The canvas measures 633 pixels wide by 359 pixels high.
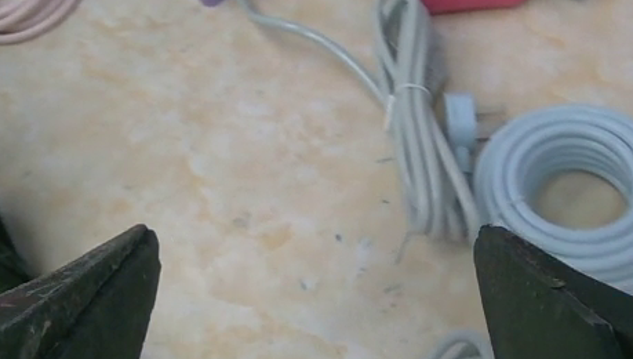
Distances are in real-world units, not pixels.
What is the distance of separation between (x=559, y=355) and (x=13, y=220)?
1.312 ft

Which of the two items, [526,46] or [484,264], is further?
[526,46]

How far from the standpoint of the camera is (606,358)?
81 millimetres

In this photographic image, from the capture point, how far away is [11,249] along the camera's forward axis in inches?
15.06

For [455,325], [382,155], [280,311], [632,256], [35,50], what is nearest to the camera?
[632,256]

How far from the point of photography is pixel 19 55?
1.595ft

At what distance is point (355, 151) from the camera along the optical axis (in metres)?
0.38

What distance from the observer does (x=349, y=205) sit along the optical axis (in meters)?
0.36

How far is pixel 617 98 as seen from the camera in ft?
1.15

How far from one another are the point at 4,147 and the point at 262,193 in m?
0.21

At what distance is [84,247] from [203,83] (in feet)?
0.45

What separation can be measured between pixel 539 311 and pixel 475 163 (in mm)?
238

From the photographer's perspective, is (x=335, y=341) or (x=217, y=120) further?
(x=217, y=120)

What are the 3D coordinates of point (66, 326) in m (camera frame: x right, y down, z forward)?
(-0.041, 0.024, 0.099)

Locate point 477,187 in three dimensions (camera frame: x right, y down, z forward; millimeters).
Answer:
(86, 4, 313)

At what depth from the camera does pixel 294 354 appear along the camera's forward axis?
329 mm

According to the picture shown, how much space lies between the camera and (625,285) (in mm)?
274

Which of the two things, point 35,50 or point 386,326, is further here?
point 35,50

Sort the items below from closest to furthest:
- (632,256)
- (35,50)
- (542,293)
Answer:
(542,293), (632,256), (35,50)

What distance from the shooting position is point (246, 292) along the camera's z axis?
351mm

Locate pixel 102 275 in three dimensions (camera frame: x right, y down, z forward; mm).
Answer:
(-40, 18, 114)

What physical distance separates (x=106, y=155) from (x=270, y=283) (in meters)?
0.16

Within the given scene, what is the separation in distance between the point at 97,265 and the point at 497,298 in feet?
0.28
